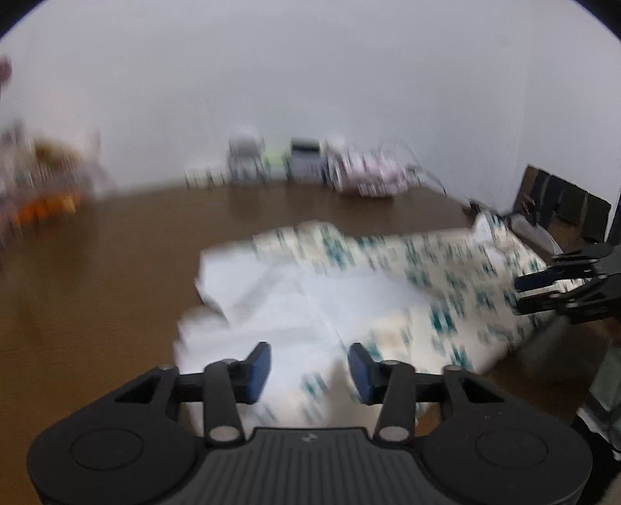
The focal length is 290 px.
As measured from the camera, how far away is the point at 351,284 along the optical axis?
1.044 ft

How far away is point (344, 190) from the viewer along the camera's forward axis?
2.059ft

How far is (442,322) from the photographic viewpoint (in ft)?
0.901

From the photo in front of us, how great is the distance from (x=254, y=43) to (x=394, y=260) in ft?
2.139

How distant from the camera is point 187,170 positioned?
2.183 feet

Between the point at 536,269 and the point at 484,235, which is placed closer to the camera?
the point at 536,269

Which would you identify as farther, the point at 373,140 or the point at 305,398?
the point at 373,140

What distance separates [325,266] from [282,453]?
29.0 cm

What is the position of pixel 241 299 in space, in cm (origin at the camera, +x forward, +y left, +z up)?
(25.9, 6.4, -1.7)

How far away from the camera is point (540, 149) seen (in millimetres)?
948

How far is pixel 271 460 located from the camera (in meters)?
0.051

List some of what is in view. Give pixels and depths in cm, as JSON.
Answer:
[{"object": "garment", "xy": [349, 295], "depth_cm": 30.3}]

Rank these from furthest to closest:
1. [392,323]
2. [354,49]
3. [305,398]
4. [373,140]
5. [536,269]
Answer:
[373,140] → [354,49] → [536,269] → [392,323] → [305,398]

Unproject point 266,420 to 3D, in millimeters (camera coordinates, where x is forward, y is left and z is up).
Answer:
(172, 29, -92)

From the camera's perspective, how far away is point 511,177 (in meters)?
1.117

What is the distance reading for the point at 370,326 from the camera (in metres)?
0.264

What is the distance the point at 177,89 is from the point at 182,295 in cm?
58.2

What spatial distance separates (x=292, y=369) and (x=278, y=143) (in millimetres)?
673
